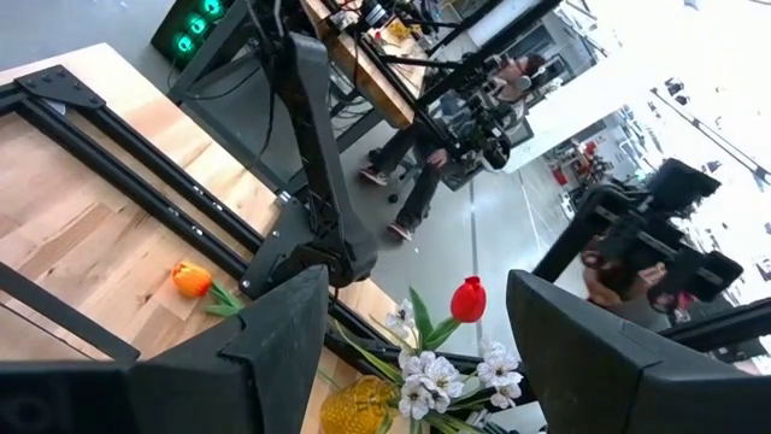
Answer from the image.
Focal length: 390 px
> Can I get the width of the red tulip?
Somewhere near 3.1 cm.
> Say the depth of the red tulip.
Somewhere near 35.1 cm.
